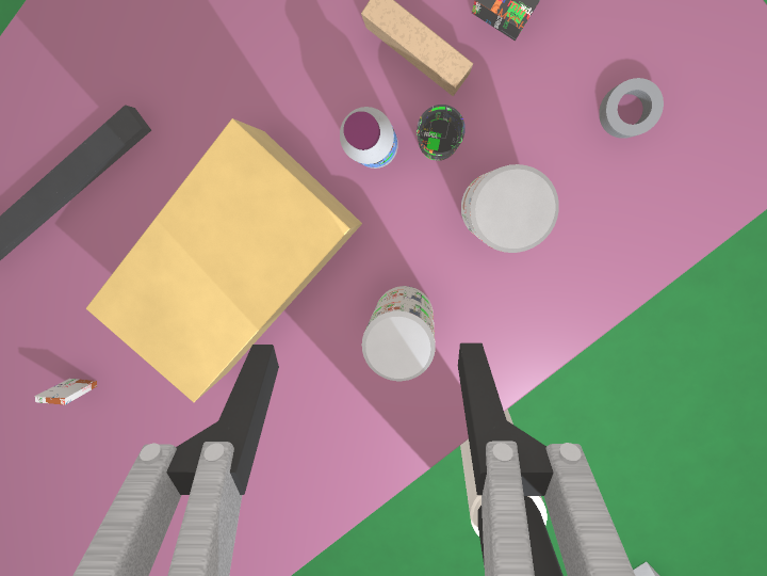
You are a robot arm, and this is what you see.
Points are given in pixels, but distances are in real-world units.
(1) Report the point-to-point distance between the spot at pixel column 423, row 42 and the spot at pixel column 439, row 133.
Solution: about 0.087 m
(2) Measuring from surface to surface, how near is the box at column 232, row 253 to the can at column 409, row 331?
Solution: about 0.071 m
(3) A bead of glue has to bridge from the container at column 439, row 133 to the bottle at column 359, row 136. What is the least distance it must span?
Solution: about 0.021 m
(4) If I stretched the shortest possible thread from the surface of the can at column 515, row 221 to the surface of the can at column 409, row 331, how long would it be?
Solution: about 0.085 m
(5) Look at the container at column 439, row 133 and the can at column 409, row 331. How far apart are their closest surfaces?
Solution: about 0.139 m
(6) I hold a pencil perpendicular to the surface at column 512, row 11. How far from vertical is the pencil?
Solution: about 0 deg
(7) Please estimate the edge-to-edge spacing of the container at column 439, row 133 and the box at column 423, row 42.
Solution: about 0.023 m
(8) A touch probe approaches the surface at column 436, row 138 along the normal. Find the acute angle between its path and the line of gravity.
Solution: about 0 deg
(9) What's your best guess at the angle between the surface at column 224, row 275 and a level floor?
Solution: about 0 deg
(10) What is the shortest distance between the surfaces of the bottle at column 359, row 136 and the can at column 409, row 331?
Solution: about 0.132 m
